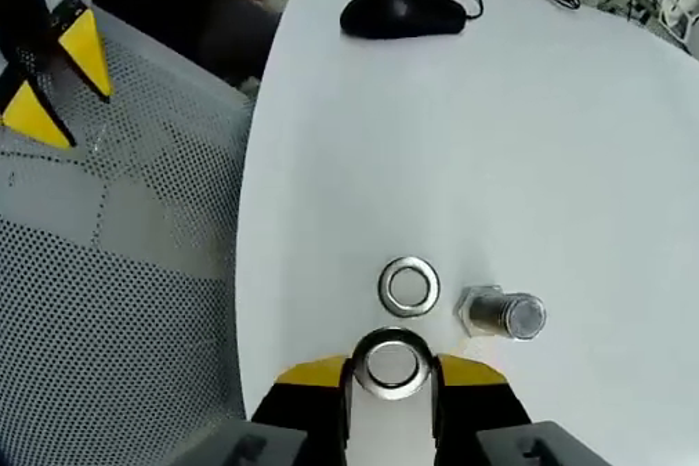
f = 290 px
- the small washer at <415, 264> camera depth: 17.1 cm
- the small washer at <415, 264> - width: 3.5 cm
